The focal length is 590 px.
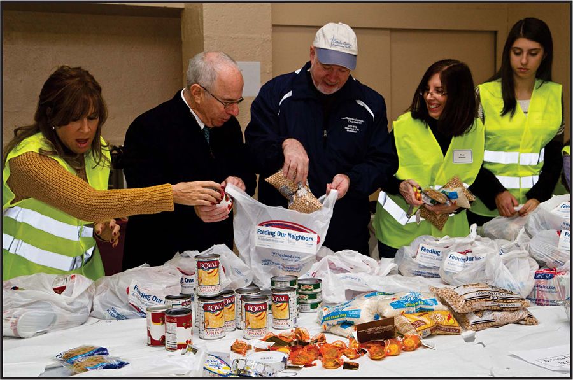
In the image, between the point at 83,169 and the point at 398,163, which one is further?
the point at 398,163

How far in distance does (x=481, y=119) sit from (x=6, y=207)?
2.32m

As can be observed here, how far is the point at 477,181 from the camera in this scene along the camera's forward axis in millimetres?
3131

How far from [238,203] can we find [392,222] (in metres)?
0.92

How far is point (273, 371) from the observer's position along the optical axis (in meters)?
1.58

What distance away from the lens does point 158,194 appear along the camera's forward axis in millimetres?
2170

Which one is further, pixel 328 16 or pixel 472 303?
pixel 328 16

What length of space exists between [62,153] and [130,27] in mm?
3059

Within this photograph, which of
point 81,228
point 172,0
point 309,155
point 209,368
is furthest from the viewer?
point 172,0

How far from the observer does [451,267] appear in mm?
2291

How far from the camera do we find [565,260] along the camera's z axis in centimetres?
226

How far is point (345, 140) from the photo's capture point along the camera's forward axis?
2.86 meters

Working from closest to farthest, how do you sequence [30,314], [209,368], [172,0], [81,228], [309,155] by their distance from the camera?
[209,368] < [30,314] < [81,228] < [309,155] < [172,0]

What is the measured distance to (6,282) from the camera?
2.07 m

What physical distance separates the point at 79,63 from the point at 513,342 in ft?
13.7

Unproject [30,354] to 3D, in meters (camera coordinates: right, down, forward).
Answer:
(-0.77, 0.50, 1.76)

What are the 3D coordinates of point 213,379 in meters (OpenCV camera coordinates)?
(-0.19, 0.50, 1.54)

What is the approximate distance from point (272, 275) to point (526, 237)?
1.11 meters

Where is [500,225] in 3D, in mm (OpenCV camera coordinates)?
(1042, 174, 2857)

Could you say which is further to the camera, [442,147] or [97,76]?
[97,76]

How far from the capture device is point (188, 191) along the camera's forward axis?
221 cm

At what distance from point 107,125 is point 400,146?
2916 millimetres

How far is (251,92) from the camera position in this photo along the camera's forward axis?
4629mm
